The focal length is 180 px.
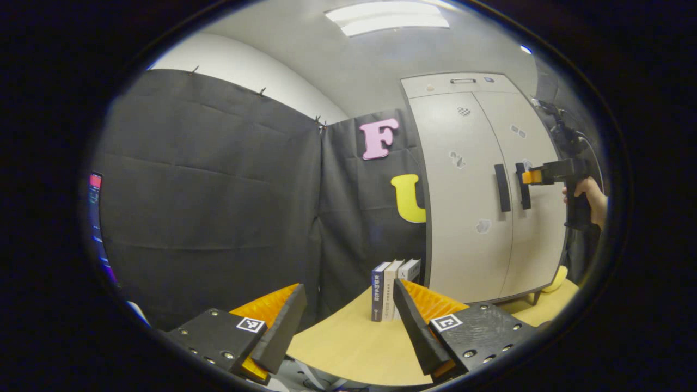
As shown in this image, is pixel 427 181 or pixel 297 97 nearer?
pixel 427 181

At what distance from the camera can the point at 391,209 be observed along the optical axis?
122.5cm

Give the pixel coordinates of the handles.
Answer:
(501, 187)

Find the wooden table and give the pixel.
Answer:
(348, 349)

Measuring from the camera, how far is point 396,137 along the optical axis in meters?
1.27

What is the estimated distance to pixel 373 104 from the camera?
280.7cm

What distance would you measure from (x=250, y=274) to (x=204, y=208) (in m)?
0.46

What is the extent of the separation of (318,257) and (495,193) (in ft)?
4.15

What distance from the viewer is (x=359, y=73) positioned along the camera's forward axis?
6.423 feet

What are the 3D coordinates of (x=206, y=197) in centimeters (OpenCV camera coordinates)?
(-63.9, -0.7, 60.3)

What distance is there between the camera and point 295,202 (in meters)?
1.15

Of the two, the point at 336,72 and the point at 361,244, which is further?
the point at 336,72

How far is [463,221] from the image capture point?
17.91 inches

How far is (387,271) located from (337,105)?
125.73 inches

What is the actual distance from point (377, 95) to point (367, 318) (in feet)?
10.85

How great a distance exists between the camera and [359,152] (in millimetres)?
1387

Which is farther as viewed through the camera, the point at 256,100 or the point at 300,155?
the point at 300,155

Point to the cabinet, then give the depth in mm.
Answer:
[468, 206], 449 mm

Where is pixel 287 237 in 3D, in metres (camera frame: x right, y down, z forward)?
(-0.380, 0.275, 1.044)

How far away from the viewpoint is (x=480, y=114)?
0.42 meters
